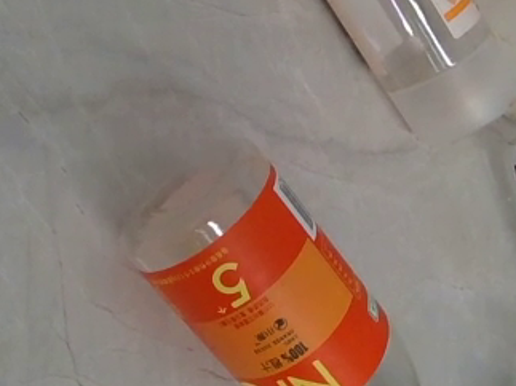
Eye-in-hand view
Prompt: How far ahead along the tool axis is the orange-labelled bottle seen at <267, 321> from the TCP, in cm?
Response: 8.1 centimeters

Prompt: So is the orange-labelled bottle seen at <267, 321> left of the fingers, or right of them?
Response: right

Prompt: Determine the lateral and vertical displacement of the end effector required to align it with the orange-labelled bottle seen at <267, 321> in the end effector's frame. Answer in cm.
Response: right 1.5 centimeters / down 7.0 centimeters

